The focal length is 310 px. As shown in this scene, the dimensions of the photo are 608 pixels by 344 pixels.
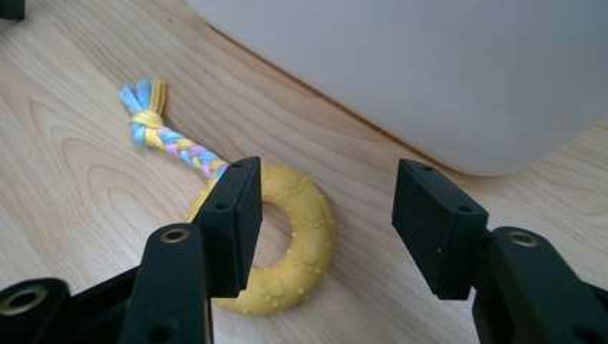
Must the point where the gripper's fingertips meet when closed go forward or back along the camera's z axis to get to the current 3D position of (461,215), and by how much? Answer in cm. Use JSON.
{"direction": "back", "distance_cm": 4.1}

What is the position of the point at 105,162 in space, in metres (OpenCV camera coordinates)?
(-0.115, -0.005, 0.180)

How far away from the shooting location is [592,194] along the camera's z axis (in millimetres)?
153

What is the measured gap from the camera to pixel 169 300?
5.2cm

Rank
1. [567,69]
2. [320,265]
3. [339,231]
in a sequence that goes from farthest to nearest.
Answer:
[339,231] → [320,265] → [567,69]

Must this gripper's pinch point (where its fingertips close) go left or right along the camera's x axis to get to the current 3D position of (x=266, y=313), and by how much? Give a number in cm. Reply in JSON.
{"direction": "left", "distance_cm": 2.4}

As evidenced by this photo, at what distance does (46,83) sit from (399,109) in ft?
0.756

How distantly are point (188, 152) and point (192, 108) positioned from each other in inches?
1.57

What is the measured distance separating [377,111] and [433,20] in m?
0.060

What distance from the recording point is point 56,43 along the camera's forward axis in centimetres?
22.7

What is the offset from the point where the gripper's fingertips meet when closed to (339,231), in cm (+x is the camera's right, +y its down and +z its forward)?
(0.9, 2.3, 4.2)

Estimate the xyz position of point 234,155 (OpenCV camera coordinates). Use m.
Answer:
(-0.039, -0.009, 0.176)

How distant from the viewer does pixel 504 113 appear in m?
0.105

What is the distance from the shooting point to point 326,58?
146 mm

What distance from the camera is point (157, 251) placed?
0.064 meters

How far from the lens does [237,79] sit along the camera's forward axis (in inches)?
7.87

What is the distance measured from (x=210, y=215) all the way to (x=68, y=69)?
216mm

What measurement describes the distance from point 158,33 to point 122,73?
0.133ft

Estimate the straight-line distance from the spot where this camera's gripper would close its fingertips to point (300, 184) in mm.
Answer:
33

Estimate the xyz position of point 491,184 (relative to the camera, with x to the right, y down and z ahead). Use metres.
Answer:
(0.096, 0.006, 0.159)

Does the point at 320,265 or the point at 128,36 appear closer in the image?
the point at 320,265

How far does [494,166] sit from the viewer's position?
136 mm

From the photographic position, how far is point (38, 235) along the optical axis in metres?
0.163

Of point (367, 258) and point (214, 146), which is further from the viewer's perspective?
point (214, 146)

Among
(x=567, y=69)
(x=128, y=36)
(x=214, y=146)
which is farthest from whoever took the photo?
(x=128, y=36)

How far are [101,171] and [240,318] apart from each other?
11.6cm

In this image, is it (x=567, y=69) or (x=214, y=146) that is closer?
(x=567, y=69)
